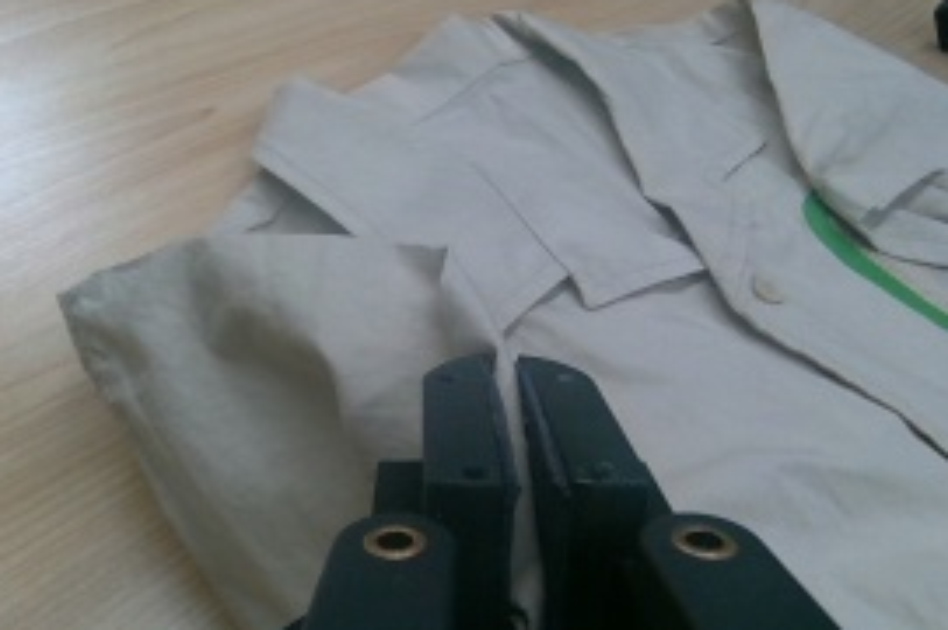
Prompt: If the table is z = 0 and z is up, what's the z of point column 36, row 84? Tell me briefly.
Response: It's 0.0 centimetres up.

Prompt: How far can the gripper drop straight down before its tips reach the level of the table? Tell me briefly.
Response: The drop is 5.6 centimetres.

